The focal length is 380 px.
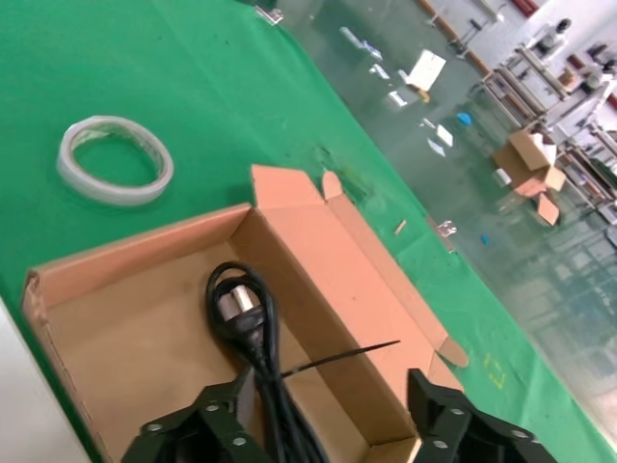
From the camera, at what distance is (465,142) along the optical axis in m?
4.040

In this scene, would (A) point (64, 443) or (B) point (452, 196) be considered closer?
(A) point (64, 443)

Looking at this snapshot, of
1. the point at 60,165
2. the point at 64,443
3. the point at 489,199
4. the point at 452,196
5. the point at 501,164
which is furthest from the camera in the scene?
the point at 501,164

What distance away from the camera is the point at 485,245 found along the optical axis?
293.0 cm

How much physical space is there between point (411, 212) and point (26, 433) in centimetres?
55.4

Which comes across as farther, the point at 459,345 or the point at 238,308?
the point at 459,345

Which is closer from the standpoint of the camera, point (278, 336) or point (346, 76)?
point (278, 336)

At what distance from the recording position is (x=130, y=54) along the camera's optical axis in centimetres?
43.6

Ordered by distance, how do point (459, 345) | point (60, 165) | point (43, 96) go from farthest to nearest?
point (459, 345)
point (43, 96)
point (60, 165)

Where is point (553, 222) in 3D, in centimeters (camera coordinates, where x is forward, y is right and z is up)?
(407.9, 265.0, 12.5)

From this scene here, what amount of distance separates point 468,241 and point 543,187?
1607mm

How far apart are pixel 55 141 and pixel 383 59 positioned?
4116 mm

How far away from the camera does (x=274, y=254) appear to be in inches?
13.48

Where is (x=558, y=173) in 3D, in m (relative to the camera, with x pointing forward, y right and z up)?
(3.710, 2.460, 0.602)

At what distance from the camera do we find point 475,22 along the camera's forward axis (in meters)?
6.277

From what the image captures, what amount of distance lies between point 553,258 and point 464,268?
385.5cm

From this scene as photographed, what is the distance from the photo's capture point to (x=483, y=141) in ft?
14.763

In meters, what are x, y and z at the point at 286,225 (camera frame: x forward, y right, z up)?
(0.363, -0.023, 0.008)

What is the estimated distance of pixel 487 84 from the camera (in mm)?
5973

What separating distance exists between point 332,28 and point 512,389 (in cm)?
371.4

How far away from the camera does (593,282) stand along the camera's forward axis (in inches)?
166.11

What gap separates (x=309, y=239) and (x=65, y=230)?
21.1cm

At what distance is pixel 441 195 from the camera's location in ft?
9.574
